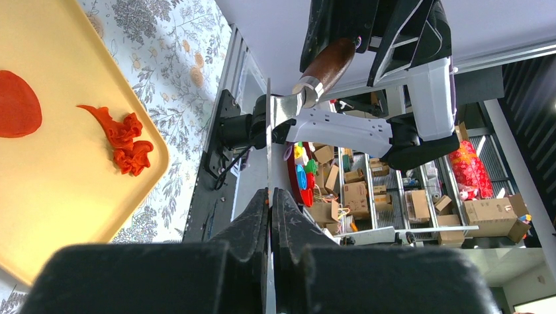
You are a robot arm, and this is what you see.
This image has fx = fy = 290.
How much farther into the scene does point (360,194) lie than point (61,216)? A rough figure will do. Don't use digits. three hundred sixty-nine centimetres
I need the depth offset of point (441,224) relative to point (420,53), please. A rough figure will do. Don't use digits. three hundred eight centimetres
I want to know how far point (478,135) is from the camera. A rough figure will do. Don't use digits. three hundred eighty-one centimetres
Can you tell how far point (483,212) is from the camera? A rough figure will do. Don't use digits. three hundred twenty-five centimetres
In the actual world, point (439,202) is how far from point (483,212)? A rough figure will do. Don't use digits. forty-six centimetres
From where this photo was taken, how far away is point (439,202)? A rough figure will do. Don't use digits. three hundred fifty-three centimetres
